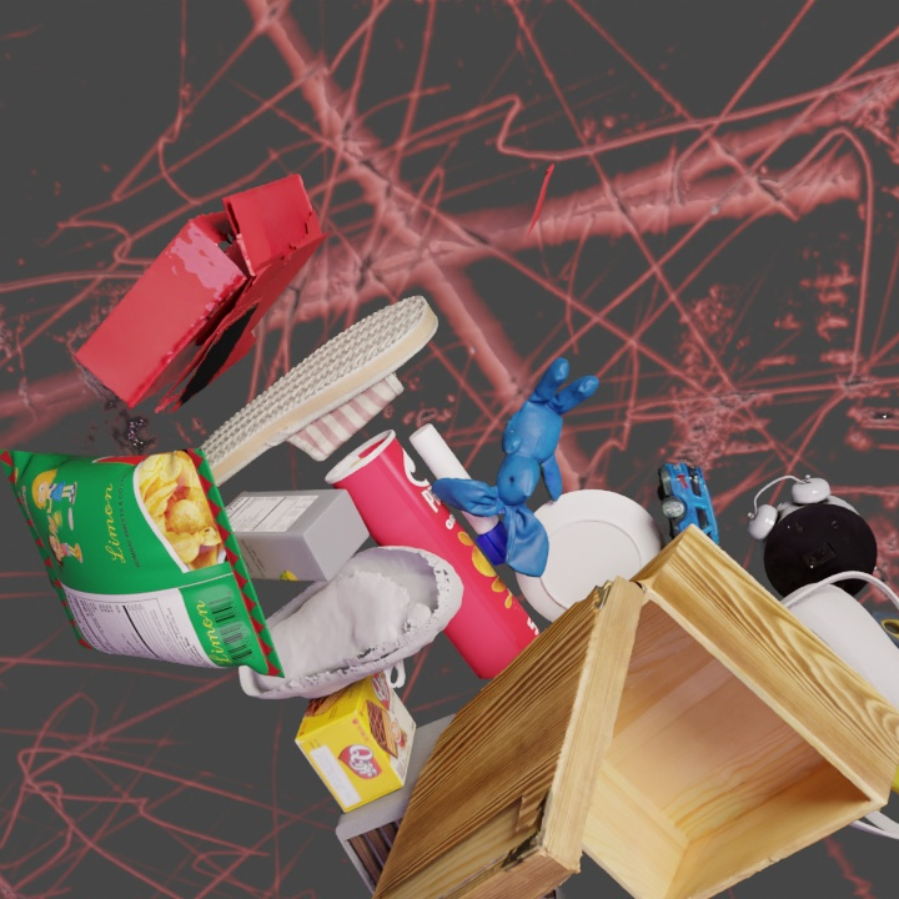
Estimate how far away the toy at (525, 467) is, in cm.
94.1
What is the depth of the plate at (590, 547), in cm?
100.3
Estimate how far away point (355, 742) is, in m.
0.978
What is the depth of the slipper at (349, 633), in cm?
96.0
